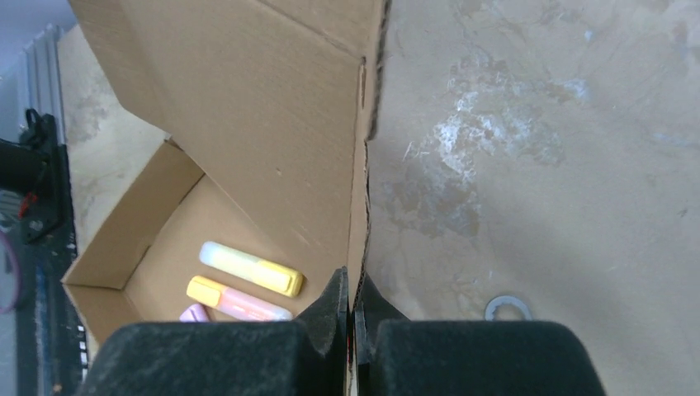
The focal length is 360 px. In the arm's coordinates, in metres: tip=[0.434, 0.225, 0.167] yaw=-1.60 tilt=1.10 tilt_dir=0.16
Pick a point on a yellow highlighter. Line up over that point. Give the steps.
Yellow highlighter: at (271, 275)
Where the gripper would land: (421, 280)
Error right in the image ≈ -0.126 m
Error up in the image ≈ 0.005 m
Image right, in the arm's axes = (cos(yaw), sin(yaw)) = (cos(-1.60), sin(-1.60)) = (-0.029, -1.000)
Image up, in the arm's axes = (-sin(yaw), cos(yaw)) = (1.000, -0.029)
Move = error right × image right + error up × image up = -0.126 × (-0.029, -1.000) + 0.005 × (1.000, -0.029) = (0.009, 0.126) m
Target = tip + move = (0.434, 0.225) + (0.009, 0.126) = (0.443, 0.351) m
Distance to move = √(0.009² + 0.126²) = 0.126 m
Already lined up (within 0.02 m)? 0.126 ≥ 0.02, so no
